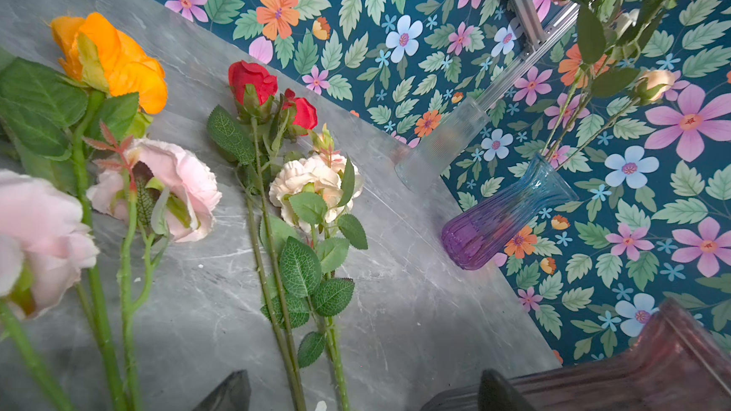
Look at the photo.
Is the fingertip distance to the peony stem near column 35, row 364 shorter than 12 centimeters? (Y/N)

N

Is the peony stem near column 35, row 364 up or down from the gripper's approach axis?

down

